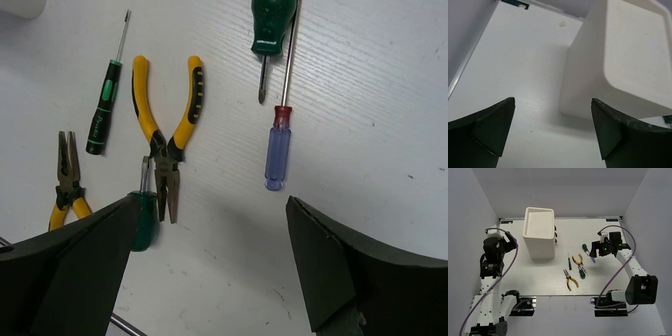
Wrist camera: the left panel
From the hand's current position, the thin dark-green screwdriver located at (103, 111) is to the left.
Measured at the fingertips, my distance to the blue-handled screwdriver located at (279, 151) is 10.9 cm.
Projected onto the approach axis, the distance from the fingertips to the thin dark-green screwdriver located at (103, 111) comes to 14.2 cm.
